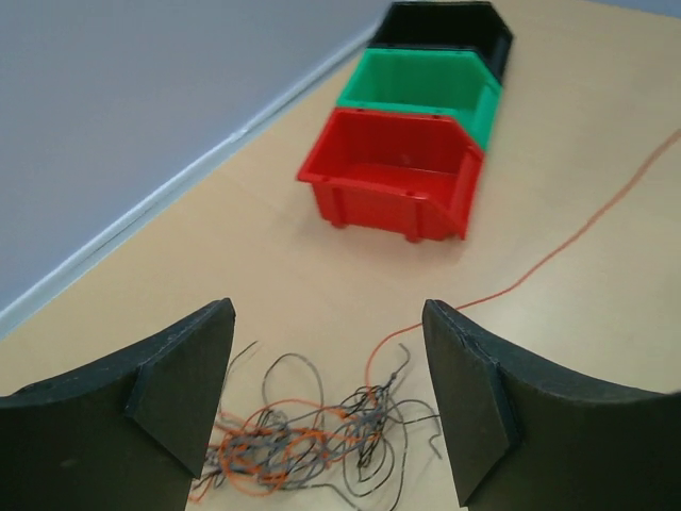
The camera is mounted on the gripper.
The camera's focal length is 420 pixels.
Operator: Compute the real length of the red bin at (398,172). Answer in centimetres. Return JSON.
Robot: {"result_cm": 18.2}
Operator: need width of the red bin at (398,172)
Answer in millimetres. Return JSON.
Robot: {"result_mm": 128}
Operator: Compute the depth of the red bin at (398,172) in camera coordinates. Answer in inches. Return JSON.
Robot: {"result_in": 20.4}
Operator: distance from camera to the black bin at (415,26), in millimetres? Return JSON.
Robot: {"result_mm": 609}
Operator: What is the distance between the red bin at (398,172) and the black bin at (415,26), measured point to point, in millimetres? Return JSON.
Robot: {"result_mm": 257}
